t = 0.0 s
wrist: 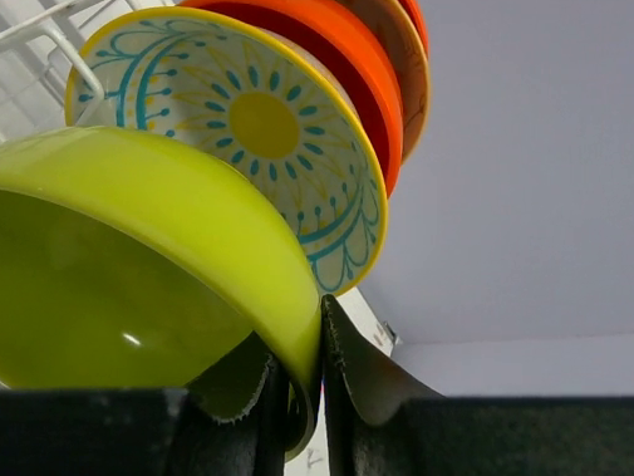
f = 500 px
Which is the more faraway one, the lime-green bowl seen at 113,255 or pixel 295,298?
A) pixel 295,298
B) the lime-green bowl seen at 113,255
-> B
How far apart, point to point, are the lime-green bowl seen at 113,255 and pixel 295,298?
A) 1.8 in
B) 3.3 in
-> B
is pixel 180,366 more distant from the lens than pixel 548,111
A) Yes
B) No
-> B
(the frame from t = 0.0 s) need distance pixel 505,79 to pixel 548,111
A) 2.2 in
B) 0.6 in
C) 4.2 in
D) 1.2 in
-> A
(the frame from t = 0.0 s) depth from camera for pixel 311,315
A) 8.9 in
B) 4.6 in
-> B
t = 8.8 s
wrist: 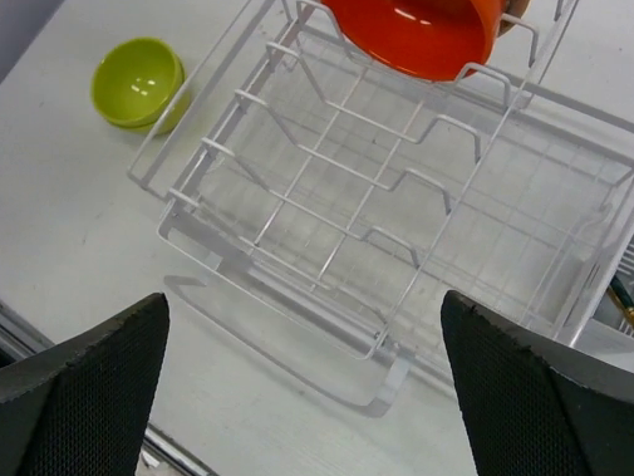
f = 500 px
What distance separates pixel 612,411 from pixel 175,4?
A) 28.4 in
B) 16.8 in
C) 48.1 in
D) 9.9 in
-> A
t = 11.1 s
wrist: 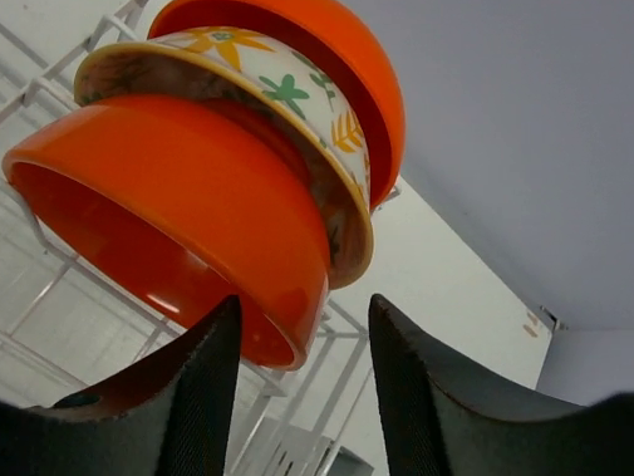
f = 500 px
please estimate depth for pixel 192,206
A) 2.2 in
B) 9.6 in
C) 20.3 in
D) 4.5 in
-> D
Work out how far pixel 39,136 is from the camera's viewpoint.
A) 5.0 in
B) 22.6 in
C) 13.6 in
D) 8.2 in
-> A
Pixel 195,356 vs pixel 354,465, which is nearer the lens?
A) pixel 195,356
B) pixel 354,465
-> A
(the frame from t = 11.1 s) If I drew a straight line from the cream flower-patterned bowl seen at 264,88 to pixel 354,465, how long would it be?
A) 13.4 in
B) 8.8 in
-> A
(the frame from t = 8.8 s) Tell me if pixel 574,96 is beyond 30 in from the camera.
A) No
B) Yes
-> A
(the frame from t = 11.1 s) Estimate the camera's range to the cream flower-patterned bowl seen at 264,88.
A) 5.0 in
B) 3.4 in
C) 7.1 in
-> A
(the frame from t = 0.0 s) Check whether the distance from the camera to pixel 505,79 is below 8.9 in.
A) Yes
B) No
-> B
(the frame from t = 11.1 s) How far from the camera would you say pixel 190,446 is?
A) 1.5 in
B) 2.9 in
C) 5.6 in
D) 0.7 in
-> B
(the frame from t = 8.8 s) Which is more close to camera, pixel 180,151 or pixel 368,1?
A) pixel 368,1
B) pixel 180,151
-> A
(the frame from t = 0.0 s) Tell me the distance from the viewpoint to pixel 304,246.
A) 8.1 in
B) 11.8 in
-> A
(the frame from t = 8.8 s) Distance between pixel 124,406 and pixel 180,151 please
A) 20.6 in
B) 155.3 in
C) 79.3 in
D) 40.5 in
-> A
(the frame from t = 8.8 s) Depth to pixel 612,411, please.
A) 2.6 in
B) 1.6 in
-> A
